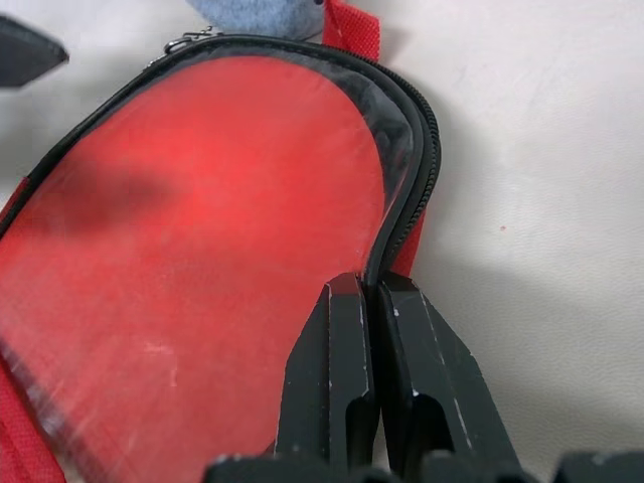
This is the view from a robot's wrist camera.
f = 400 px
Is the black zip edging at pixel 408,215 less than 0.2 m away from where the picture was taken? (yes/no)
Yes.
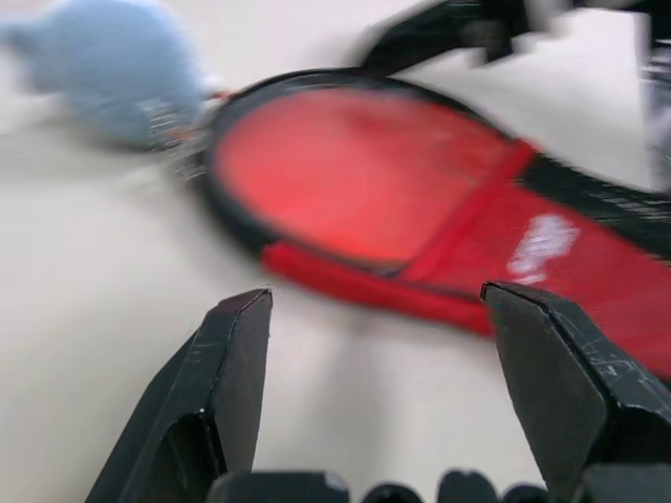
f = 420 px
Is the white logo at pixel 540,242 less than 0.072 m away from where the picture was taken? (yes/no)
No.
